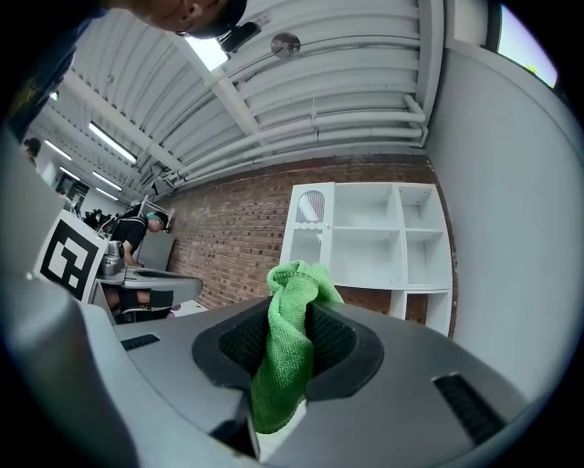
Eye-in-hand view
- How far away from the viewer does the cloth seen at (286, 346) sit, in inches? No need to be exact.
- 3 inches
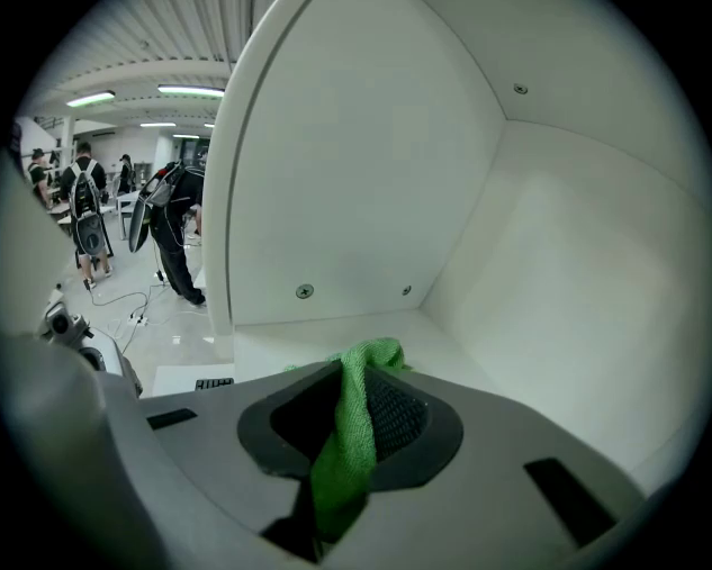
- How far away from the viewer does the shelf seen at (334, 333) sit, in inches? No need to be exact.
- 6 inches
